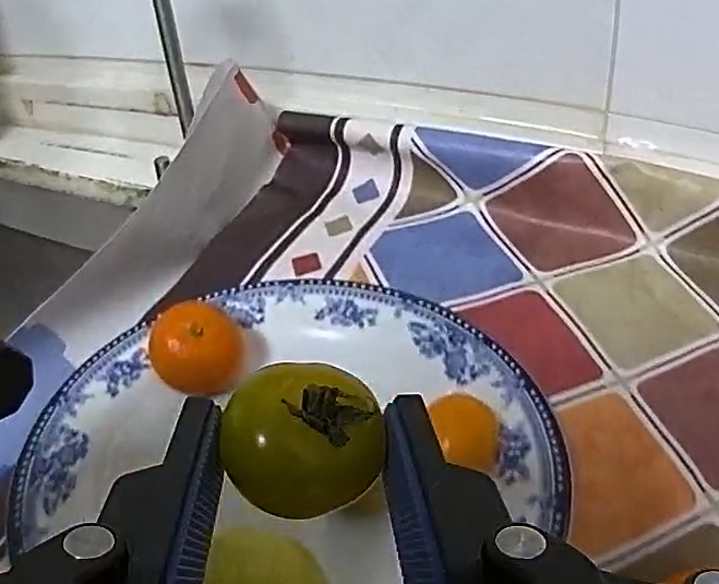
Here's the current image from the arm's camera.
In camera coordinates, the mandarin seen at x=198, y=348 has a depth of 27.7 centimetres.
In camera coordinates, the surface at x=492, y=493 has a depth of 9.7 centimetres.
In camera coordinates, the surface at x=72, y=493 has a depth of 24.6 centimetres.
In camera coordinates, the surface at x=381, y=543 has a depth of 23.6 centimetres.
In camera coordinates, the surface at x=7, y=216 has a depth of 45.7 centimetres.
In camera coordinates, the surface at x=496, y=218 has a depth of 38.6 centimetres.
